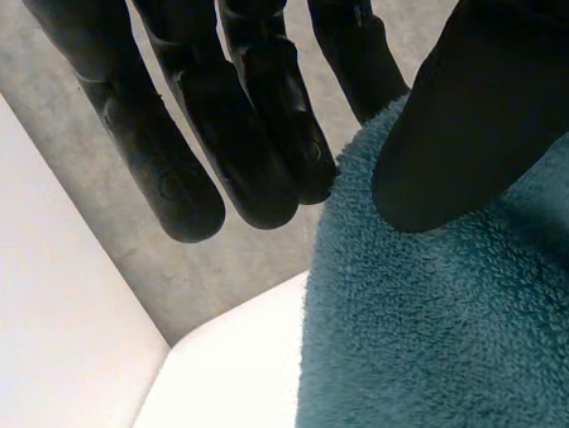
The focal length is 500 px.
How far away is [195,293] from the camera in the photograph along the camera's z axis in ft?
2.305

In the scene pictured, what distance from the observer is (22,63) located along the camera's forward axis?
641 millimetres

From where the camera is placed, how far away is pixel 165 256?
0.691m

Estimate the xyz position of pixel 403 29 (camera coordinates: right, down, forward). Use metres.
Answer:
(0.150, -0.231, 0.621)

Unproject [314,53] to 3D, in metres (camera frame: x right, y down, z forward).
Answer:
(0.038, -0.200, 0.628)

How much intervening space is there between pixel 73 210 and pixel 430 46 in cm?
50.4

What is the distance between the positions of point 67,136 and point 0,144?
0.284ft

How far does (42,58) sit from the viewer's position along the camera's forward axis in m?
0.639

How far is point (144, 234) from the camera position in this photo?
2.249 ft

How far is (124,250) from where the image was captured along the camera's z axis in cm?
68.9

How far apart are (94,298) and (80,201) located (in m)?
0.146

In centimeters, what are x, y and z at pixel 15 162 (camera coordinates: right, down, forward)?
(-30.8, -5.8, 59.6)

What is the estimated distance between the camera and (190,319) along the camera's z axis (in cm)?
71.0

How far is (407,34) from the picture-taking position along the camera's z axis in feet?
2.039

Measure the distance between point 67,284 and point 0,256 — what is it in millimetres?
87

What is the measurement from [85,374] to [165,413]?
8.9 centimetres

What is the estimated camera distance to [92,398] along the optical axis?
497 mm

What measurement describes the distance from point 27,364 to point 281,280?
0.337 meters
